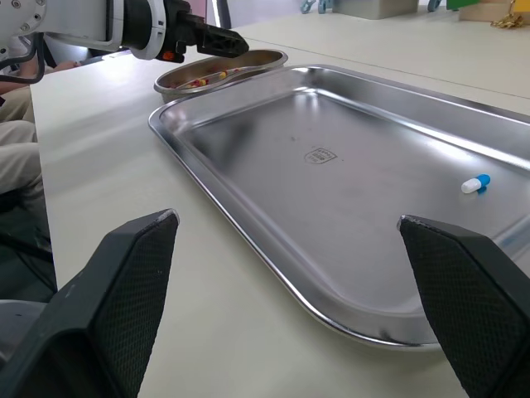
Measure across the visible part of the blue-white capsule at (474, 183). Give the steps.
Actual size ≈ 2.0 cm
Edge pixels: (461, 190), (490, 177)
Size in pixels = √((490 − 461)² + (190 − 177)²) = 32 px
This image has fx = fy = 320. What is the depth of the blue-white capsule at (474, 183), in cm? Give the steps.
Distance = focal length × actual size ÷ size in pixels = 320 × 2.0 ÷ 32 = 20.0 cm
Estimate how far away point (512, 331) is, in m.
0.058
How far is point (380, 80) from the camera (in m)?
0.308
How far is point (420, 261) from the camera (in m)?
0.090
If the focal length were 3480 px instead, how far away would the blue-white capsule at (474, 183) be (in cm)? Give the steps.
Distance = focal length × actual size ÷ size in pixels = 3480 × 2.0 ÷ 32 = 217.5 cm
